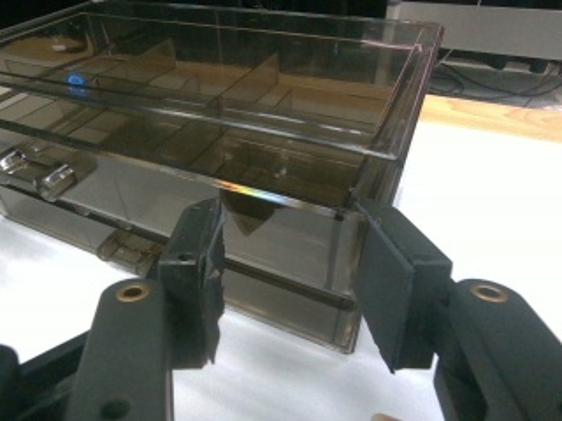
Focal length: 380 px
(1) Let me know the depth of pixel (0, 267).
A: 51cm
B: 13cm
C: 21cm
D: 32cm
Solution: C
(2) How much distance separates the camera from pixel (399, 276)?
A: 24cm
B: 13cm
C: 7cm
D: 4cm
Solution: C
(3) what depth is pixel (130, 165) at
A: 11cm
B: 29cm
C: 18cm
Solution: A
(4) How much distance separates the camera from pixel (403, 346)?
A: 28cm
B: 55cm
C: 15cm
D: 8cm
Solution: D
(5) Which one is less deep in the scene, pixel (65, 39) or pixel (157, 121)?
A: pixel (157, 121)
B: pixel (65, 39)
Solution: A
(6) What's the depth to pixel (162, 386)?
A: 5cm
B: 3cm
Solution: A
